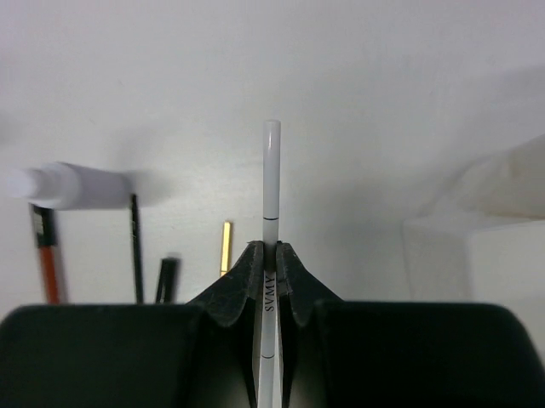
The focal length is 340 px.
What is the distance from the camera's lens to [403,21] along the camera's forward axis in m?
0.28

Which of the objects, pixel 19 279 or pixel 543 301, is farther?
pixel 19 279

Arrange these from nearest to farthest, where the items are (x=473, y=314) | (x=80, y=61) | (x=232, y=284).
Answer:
(x=473, y=314)
(x=232, y=284)
(x=80, y=61)

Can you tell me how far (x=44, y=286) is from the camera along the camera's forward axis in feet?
0.95

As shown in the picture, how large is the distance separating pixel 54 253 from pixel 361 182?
0.904 ft

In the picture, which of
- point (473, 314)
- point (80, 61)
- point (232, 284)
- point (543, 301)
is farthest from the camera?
point (80, 61)

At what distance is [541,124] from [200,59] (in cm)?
28.9

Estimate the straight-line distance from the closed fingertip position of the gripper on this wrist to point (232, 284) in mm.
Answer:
56

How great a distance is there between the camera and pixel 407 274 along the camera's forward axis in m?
0.28

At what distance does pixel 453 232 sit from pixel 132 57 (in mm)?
311

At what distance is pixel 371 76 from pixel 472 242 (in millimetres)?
160

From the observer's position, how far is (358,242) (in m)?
0.28

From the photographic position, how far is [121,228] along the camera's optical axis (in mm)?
292

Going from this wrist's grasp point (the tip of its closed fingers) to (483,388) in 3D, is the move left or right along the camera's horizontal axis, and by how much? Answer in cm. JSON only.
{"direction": "right", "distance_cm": 1.8}

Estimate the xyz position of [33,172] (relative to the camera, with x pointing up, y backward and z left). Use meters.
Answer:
(0.018, -0.195, 0.139)

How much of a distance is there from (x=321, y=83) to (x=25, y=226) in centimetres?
29.1

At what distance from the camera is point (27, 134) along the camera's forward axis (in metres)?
0.30

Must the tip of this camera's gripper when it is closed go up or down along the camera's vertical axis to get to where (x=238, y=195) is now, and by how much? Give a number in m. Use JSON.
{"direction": "up", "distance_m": 0.027}

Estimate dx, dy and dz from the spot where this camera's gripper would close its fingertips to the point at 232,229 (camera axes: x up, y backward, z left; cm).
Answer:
(-0.2, -13.7, 3.2)

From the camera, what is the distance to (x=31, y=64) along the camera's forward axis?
11.81 inches

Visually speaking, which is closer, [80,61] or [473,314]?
[473,314]

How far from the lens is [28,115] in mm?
300

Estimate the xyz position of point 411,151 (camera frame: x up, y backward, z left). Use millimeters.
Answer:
(43, -278, -118)

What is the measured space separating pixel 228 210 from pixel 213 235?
0.082ft

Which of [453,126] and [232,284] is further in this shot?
[453,126]

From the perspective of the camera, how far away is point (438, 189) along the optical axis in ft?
0.91

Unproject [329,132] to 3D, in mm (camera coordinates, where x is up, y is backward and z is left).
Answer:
(59, -283, -51)
